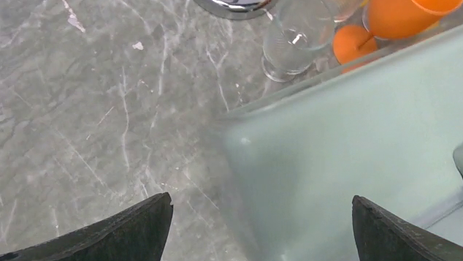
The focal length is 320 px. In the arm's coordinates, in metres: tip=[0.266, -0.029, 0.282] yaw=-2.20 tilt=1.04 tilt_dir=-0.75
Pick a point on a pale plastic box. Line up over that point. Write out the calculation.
Pale plastic box: pixel (361, 134)
Going straight down, the gripper lands at: (246, 201)
Gap right in the picture: about 0.077 m
Gap up in the picture: about 0.046 m
Picture right, in the arm's axes = (cos(yaw), sin(yaw)) = (cos(-2.20), sin(-2.20)) = (-0.589, -0.808)
Picture up, in the arm's axes = (-sin(yaw), cos(yaw)) = (0.808, -0.589)
Move = gap right * picture right + gap up * picture up = 0.077 * (-0.589, -0.808) + 0.046 * (0.808, -0.589) = (-0.008, -0.089) m
New position = tip + move = (0.266, -0.029) + (-0.008, -0.089) = (0.258, -0.118) m
Length of the move = sqrt((-0.008)^2 + (-0.089)^2) = 0.089 m
Lined up before the move (within 0.02 m)? 0.089 >= 0.02, so no
